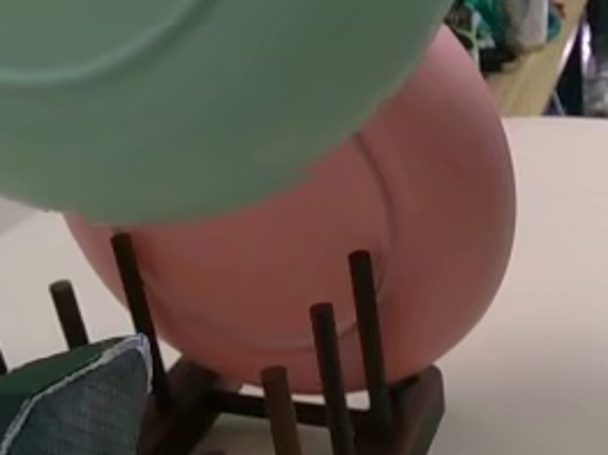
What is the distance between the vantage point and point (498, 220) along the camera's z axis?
1.018 feet

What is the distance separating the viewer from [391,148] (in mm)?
300

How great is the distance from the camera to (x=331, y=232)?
0.325 m

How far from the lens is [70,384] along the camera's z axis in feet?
0.274

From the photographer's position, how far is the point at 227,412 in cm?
39.5

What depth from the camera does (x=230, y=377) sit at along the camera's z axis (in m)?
0.384

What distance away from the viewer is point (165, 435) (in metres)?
0.373
